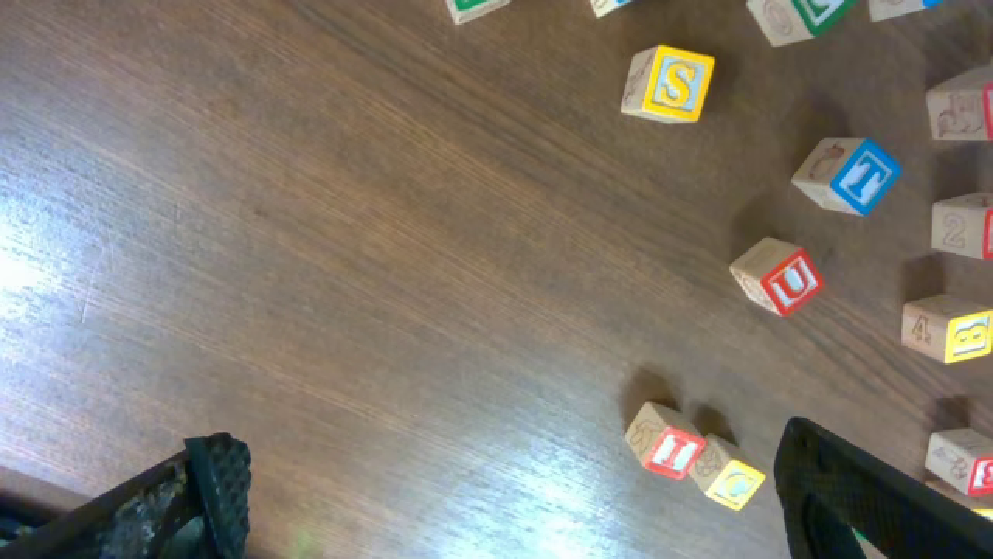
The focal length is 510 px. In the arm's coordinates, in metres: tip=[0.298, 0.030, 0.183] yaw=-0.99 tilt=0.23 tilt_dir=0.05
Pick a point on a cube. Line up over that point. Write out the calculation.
Cube: pixel (846, 176)
Spot straight below the gripper: (454, 251)
Error right in the image ≈ 0.206 m
Error up in the image ≈ 0.046 m
Image right, in the arm's axes = (cos(yaw), sin(yaw)) = (cos(-0.99), sin(-0.99)) = (0.549, -0.836)
Image up, in the arm's axes = (-sin(yaw), cos(yaw)) = (0.836, 0.549)
Move = error right × image right + error up × image up = 0.206 × (0.549, -0.836) + 0.046 × (0.836, 0.549) = (0.152, -0.147) m
New position = tip + move = (0.298, 0.030) + (0.152, -0.147) = (0.450, -0.117) m
Distance to move = √(0.152² + (-0.147)²) = 0.211 m
Lined up already (within 0.02 m)? 0.211 ≥ 0.02, so no
